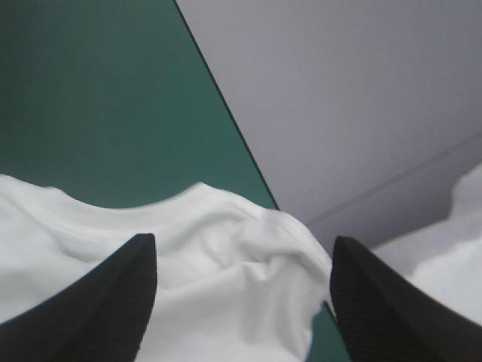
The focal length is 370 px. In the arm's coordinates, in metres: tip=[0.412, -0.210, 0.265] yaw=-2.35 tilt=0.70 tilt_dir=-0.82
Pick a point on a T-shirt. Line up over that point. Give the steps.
T-shirt: at (227, 302)
Where the gripper would land: (230, 280)
Offset right in the image ≈ -0.002 m
Offset up in the image ≈ -0.016 m
Image right, in the arm's axes = (cos(yaw), sin(yaw)) = (cos(-2.35), sin(-2.35)) = (-0.703, -0.711)
Image up, in the arm's axes = (-sin(yaw), cos(yaw)) = (0.711, -0.703)
Move = offset right × image right + offset up × image up = -0.002 × (-0.703, -0.711) + (-0.016) × (0.711, -0.703) = (-0.010, 0.013) m
New position = tip + move = (0.412, -0.210) + (-0.010, 0.013) = (0.402, -0.197) m
Distance to move = √((-0.010)² + 0.013²) = 0.016 m
Lined up before the move (within 0.02 m)? 0.016 < 0.02, so yes
